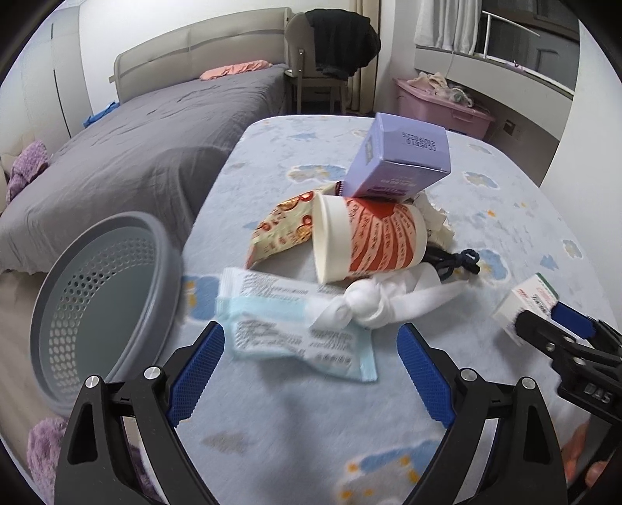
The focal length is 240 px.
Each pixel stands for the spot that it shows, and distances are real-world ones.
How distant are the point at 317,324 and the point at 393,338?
0.07 metres

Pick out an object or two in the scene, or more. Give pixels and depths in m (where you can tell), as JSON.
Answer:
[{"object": "grey perforated basket", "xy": [101, 307]}, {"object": "paper cup", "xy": [366, 243], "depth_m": 0.155}, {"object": "face-mask packet", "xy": [296, 330], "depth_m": 0.140}, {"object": "purple box", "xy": [400, 163], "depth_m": 0.109}, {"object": "knotted white cloth", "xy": [369, 305], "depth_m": 0.141}, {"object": "patterned wrapper", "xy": [282, 233], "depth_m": 0.200}]

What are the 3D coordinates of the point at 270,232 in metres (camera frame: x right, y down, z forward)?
(-0.034, -0.023, 0.193)

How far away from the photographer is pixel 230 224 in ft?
0.81

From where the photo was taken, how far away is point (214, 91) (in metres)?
0.78

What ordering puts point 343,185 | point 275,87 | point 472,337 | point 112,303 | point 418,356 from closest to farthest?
point 418,356, point 472,337, point 343,185, point 112,303, point 275,87

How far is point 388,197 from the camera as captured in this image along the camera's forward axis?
0.17 m

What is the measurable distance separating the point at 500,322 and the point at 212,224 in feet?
0.95

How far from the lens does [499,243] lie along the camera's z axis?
23.4 cm

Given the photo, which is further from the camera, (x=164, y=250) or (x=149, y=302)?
(x=164, y=250)

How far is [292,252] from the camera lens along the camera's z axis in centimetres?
22.1

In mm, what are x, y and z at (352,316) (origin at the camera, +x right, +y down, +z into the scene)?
(25, 35, 145)

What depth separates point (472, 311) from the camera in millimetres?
177

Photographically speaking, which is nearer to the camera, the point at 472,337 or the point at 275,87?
the point at 472,337

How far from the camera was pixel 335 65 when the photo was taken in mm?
968

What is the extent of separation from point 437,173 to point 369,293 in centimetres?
8.2

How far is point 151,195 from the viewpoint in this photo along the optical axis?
13.21 inches

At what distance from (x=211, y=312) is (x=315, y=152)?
291 millimetres
